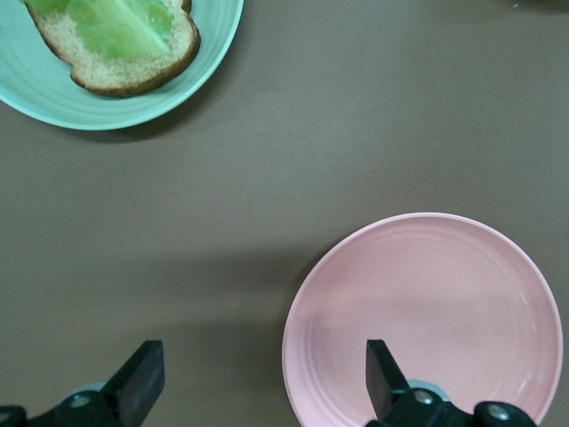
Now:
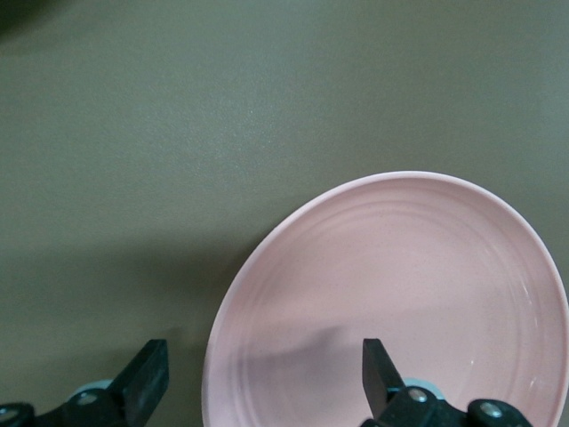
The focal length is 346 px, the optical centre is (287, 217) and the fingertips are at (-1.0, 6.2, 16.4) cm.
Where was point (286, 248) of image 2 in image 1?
[339, 261]
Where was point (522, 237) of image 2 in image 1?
[522, 264]
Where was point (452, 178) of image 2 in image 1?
[465, 219]
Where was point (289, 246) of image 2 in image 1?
[341, 260]
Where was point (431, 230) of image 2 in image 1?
[450, 253]
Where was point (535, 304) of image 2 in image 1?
[533, 313]
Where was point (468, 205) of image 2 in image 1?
[479, 237]
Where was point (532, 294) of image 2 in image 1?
[531, 306]
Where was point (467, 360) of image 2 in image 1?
[476, 352]
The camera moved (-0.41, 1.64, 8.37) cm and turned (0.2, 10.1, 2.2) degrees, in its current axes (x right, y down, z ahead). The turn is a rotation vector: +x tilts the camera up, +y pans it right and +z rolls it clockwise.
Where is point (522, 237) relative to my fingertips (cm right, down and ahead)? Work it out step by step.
In image 1: (522, 264)
Lens distortion: small
Corrected for the turn = (522, 264) rotated by (-0.2, -10.1, -2.2) degrees = (443, 254)
Shift in x = 443 - 522 = -79 px
Pixels from centre = 443 - 287 = 156 px
Depth = (focal length * move right - pixels from centre * move ahead) / shift = (346 * (-0.41) - 156 * 8.37) / (-79) = (-141.86 - 1305.72) / (-79) = -1447.58 / (-79) = 18.3 cm
Right of the camera ~ 12.6 cm
Down from the camera ~ 1.1 cm
Offset = (right, down, depth) - fingertips = (12.6, 1.1, 18.3) - (-1.0, 6.2, 16.4) = (13.6, -5.1, 1.9) cm
Between the fingers? no
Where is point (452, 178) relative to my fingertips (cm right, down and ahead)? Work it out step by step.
In image 1: (465, 219)
Lens distortion: small
Corrected for the turn = (465, 219) rotated by (-0.2, -10.1, -2.2) degrees = (394, 215)
Shift in x = 394 - 452 = -58 px
Pixels from centre = 394 - 287 = 107 px
Depth = (focal length * move right - pixels from centre * move ahead) / shift = (346 * (-0.41) - 107 * 8.37) / (-58) = (-141.86 - 895.59) / (-58) = -1037.45 / (-58) = 17.9 cm
Right of the camera = (x - centre x) * depth / focal length = (452 - 287) * 17.9 / 346 = 8.5 cm
Down from the camera = (y - centre y) * depth / focal length = (178 - 217) * 17.9 / 346 = -2.0 cm
Offset = (right, down, depth) - fingertips = (8.5, -2.0, 17.9) - (-1.0, 6.2, 16.4) = (9.5, -8.2, 1.5) cm
Between the fingers? no
